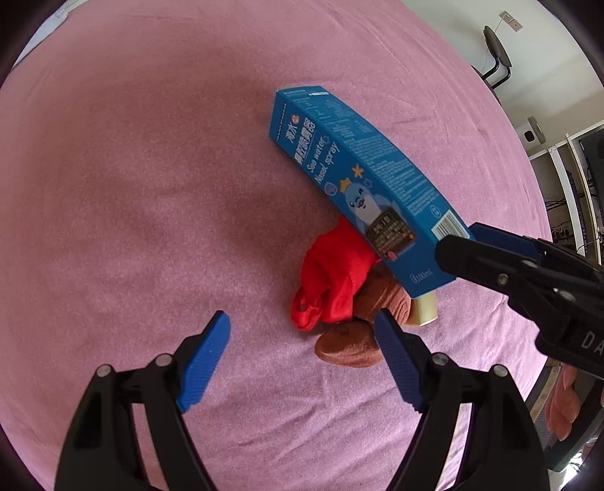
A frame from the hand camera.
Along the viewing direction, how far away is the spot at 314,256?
15 cm.
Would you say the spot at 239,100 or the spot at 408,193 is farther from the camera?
The spot at 239,100.
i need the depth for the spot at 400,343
8 cm.
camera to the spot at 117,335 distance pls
13 cm.
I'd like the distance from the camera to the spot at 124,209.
15 cm.
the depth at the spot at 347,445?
16 cm.
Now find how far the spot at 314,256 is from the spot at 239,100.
17 cm.
